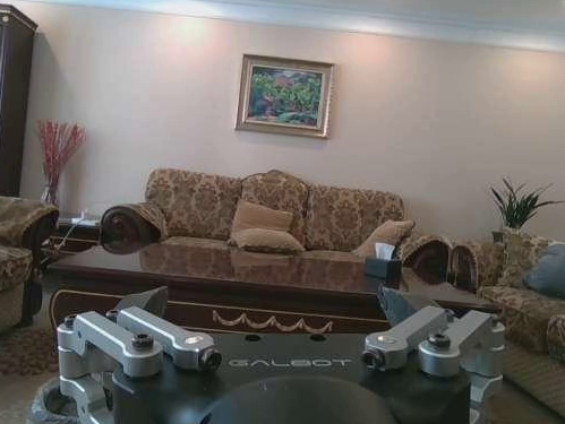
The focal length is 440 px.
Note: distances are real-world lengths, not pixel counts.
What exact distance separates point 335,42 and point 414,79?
0.767 metres

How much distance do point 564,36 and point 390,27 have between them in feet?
5.106

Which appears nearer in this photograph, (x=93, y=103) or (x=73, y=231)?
(x=73, y=231)

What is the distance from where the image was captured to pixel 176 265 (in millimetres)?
1853

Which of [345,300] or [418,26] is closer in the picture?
[345,300]

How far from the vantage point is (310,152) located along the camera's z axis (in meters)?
3.875

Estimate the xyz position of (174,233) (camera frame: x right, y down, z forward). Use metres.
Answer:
(-0.841, 0.166, 3.425)

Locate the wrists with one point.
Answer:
[182,345]

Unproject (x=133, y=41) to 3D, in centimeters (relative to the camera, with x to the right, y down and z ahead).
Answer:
(-130.2, -149.2, 372.1)

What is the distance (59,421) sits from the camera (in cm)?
101.2

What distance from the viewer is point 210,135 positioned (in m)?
3.805

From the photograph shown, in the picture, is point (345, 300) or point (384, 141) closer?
point (345, 300)

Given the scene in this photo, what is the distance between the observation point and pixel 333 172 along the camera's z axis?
153.27 inches

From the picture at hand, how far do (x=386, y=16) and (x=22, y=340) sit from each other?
12.054 feet

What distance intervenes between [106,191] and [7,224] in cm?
157.9

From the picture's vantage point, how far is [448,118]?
155.38 inches

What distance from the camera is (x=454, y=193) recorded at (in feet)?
13.016

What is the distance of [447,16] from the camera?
3876 millimetres
